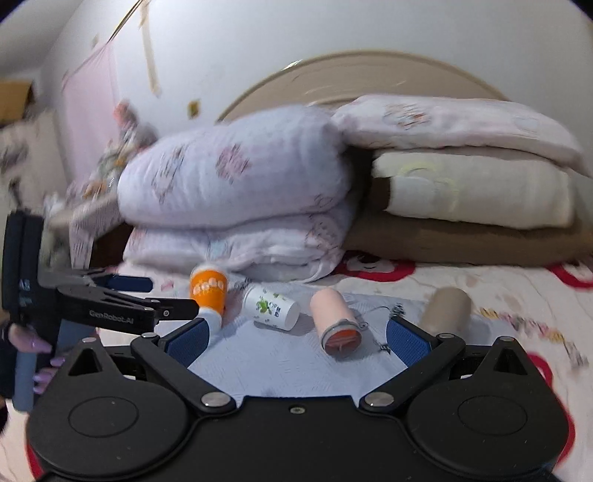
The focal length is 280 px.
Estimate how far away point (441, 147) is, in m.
0.485
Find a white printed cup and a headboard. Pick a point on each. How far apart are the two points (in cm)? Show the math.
White printed cup: pixel (270, 308), depth ≈ 44.8 cm
Headboard: pixel (332, 79), depth ≈ 82.1 cm
Offset in the image plane ≈ 72.9 cm
Depth offset = 82.1 − 44.8 = 37.3 cm
Total distance = √(offset in the image plane² + depth offset²) = √(72.9² + 37.3²) = 81.9 cm
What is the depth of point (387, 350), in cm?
38.9
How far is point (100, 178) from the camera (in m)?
1.347
